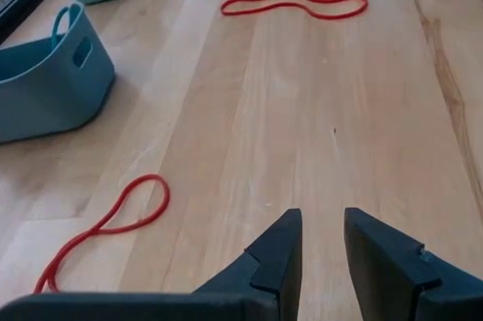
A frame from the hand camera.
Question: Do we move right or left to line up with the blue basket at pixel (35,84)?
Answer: left

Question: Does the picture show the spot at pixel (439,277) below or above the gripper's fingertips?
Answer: below

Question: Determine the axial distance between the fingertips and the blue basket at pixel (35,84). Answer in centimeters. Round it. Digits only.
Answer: 14

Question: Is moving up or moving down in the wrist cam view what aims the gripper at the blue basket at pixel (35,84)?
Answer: up

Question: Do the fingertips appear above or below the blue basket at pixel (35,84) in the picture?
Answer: below

